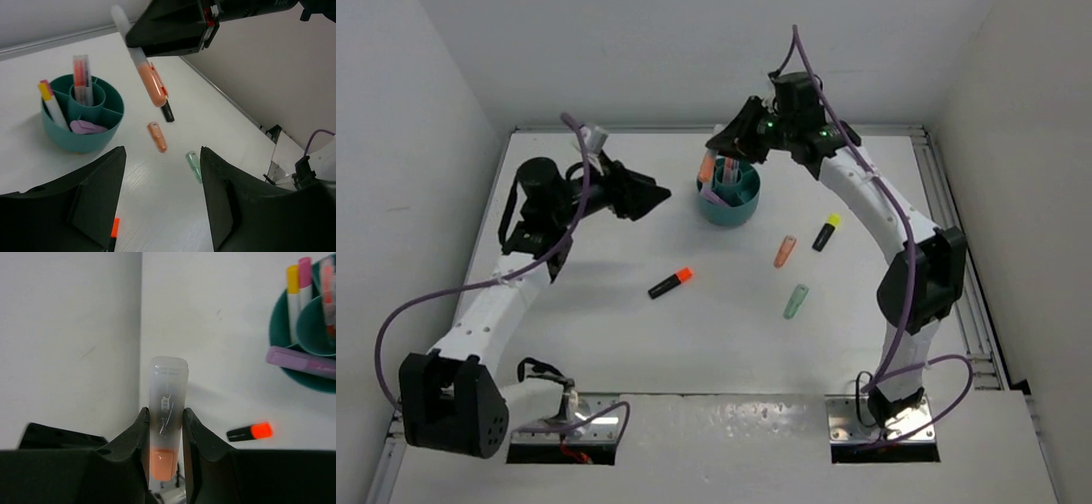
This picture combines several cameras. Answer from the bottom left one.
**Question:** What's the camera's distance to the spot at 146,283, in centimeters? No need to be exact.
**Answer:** Somewhere near 67 cm.

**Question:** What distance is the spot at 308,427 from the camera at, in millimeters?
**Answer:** That's 335 mm.

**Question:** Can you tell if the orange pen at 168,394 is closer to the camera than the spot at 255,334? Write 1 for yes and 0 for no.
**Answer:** 1

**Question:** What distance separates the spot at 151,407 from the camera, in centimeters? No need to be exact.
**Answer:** Its depth is about 13 cm.

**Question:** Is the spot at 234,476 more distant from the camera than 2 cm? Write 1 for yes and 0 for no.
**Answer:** 1

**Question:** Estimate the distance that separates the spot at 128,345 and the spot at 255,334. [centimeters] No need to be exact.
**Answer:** ~52 cm

